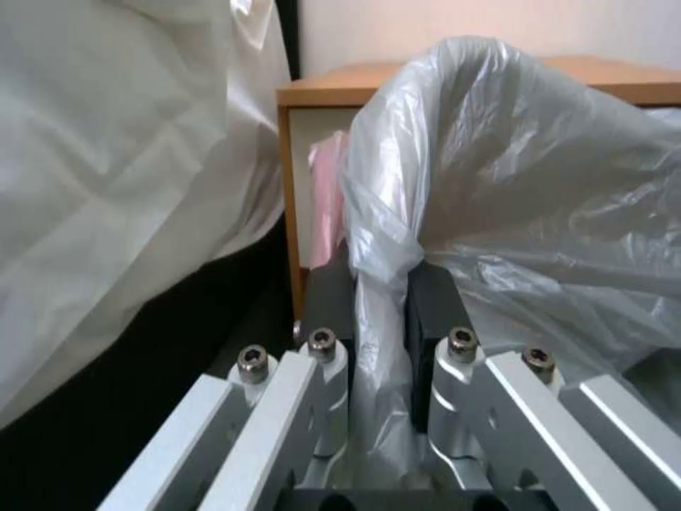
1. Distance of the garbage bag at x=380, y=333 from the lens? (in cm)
10.5 cm
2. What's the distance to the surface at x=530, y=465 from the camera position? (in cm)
6.9 cm
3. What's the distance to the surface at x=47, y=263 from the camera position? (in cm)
18.2 cm
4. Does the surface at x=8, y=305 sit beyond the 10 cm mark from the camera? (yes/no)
yes
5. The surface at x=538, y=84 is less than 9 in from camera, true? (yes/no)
yes
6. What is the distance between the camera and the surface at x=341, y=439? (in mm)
98 mm
